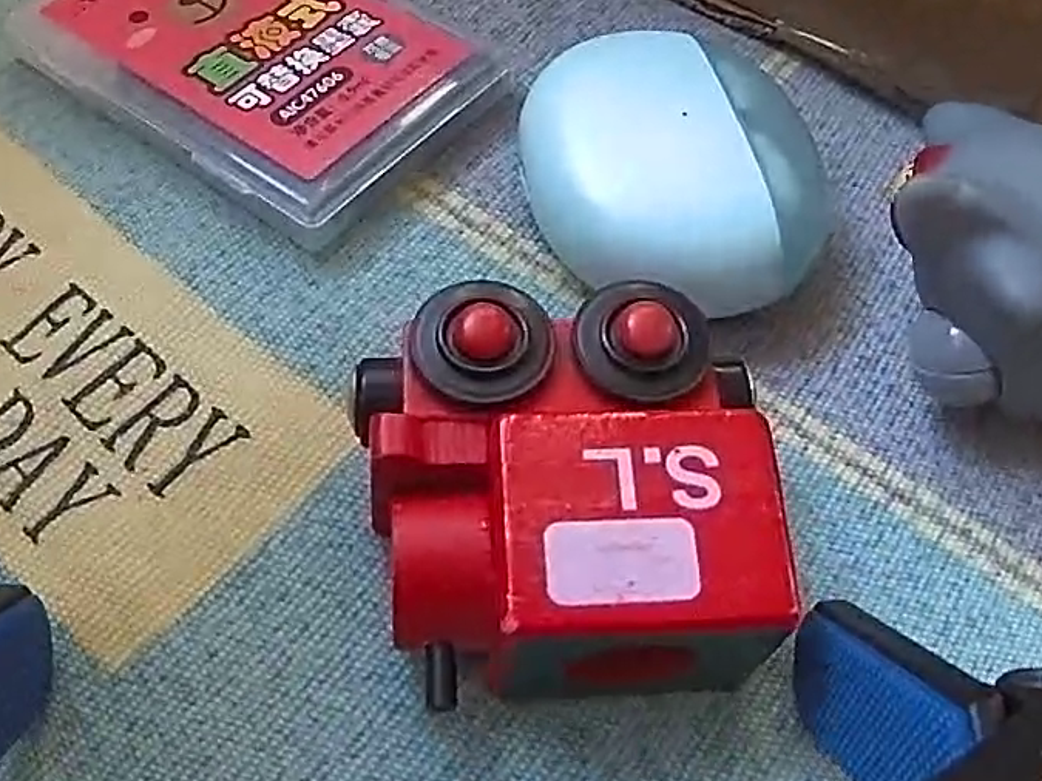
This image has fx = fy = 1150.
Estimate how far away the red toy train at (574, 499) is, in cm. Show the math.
Physical size: about 5.0 cm
Endpoints: (544, 311), (606, 693)
Size in pixels = sqrt((606 - 544)^2 + (693 - 311)^2) = 387 px
Distance from the camera = focal length * physical size / size in pixels = 1150 * 5.0 / 387 = 14.9 cm
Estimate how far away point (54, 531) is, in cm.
16.3
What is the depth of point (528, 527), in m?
0.13
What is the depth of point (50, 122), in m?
0.21
